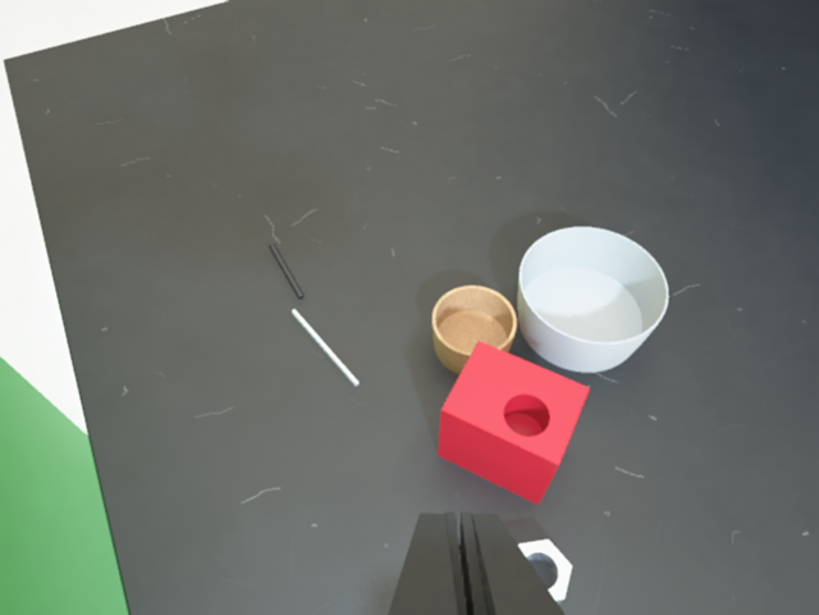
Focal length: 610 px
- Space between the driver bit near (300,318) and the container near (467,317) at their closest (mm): 59
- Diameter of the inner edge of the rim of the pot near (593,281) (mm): 100
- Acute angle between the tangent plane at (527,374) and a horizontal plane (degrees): 0
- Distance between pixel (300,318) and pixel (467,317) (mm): 127
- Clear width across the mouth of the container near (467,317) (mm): 54
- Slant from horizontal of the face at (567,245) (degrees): 84
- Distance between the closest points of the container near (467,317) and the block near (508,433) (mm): 10
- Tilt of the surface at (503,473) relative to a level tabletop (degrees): 90
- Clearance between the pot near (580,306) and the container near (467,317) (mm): 7
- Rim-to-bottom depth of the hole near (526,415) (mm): 25
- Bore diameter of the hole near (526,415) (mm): 26
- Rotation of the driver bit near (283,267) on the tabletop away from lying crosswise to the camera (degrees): 60
